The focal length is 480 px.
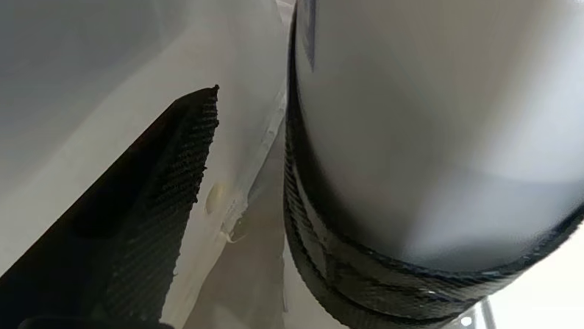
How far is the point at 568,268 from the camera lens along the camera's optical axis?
0.853 feet

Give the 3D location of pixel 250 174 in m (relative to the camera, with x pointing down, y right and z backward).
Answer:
(0.006, -0.025, -0.293)

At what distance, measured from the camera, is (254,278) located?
261 mm

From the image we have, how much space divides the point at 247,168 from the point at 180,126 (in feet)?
0.598

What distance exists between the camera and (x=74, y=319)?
2.57 inches

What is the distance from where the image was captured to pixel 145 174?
9.4cm

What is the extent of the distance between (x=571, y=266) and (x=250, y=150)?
0.201m

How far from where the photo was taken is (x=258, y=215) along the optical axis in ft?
0.927

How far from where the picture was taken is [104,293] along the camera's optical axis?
72 millimetres

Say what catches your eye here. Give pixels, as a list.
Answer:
- white cylindrical container (461, 51)

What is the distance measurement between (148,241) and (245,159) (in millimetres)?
197

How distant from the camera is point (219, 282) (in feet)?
0.851

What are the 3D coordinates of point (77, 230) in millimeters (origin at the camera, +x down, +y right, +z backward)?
(10, -35, -82)

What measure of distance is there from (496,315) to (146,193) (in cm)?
22.3

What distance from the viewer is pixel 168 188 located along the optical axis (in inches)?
3.86
